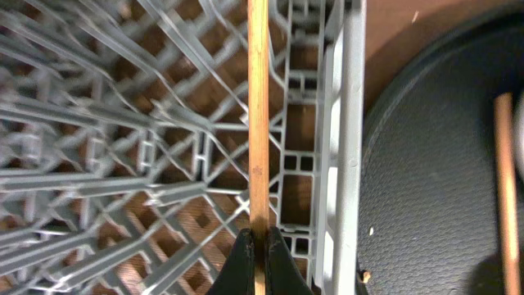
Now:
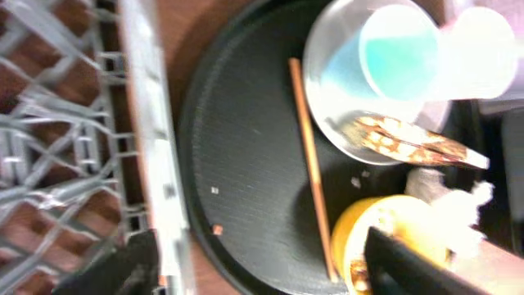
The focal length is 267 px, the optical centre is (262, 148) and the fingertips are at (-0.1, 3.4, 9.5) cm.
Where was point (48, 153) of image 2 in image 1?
[228, 157]
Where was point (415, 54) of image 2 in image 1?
out of view
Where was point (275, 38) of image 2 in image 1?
[475, 70]
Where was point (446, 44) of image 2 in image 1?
out of view
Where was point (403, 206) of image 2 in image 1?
out of view
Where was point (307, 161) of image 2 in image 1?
[502, 229]
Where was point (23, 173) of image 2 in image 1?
[205, 170]
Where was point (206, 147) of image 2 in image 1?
[372, 180]
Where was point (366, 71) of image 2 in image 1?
out of view
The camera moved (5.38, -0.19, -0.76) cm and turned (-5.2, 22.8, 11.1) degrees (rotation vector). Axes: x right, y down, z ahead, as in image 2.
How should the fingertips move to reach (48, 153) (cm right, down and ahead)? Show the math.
In image 1: (228, 157)
Lens distortion: small
Corrected for the turn = (228, 157) rotated by (5.2, -22.8, -11.1) degrees = (109, 151)
Parallax in x = 109 - 48 = 61 px
Pixels from centre = 109 - 262 = -153 px
Depth = (focal length * move right - pixels from centre * move ahead) / parallax = (267 * 5.38 - (-153) * (-0.76)) / 61 = (1436.46 - 116.28) / 61 = 1320.18 / 61 = 21.6 cm
Right of the camera ≈ -17.6 cm
Down from the camera ≈ 0.5 cm
From the fingertips = (right, down, depth) - fingertips = (-17.6, 0.5, 21.6) - (-0.1, 3.4, 9.5) = (-17.5, -2.9, 12.1) cm
Between the fingers? no
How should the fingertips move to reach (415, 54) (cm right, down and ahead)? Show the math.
In image 1: out of view, so can't triangulate
Depth ≈ 22.6 cm
Right of the camera ≈ 13.1 cm
Down from the camera ≈ -8.0 cm
From the fingertips = (right, down, depth) - fingertips = (13.1, -8.0, 22.6) - (-0.1, 3.4, 9.5) = (13.2, -11.4, 13.1) cm
Between the fingers? no
